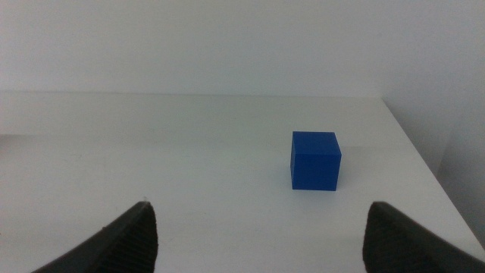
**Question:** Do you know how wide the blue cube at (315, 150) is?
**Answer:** It's about 0.051 metres across.

